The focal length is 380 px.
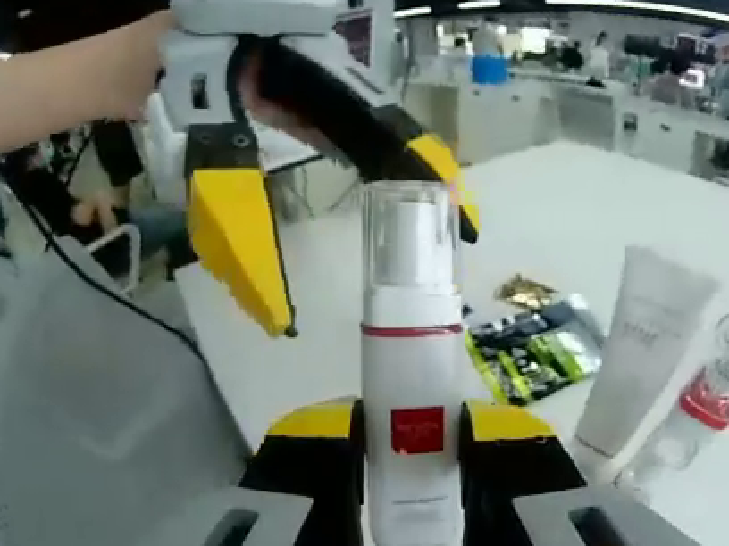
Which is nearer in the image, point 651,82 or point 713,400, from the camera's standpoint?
point 713,400

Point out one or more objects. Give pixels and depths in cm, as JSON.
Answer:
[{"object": "red collar", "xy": [706, 411], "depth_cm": 12.7}, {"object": "white tube", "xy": [645, 359], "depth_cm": 16.9}, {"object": "white pump bottle", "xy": [410, 395], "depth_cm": 10.0}]

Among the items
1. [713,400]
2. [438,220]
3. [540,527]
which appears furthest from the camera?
[713,400]

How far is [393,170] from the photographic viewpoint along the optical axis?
5.96 inches

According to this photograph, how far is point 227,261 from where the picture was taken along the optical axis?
10.1 cm

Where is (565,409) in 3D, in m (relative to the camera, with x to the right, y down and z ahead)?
(0.173, 0.127, 0.288)

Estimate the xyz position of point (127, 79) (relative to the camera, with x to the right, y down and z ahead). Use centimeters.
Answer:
(-14.6, -10.8, 17.2)

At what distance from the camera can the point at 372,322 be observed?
102 mm

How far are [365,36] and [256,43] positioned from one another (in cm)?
55.6

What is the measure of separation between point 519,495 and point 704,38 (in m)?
5.085

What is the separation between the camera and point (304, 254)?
0.587m

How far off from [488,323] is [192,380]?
1.099ft

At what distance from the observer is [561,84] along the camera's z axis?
5.679 ft

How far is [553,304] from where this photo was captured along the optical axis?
1.336 feet

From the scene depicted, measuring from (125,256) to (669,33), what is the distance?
534.3 cm

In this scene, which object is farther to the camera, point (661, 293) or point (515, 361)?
point (515, 361)

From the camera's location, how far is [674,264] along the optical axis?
0.144 metres

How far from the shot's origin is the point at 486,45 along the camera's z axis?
343.5 centimetres
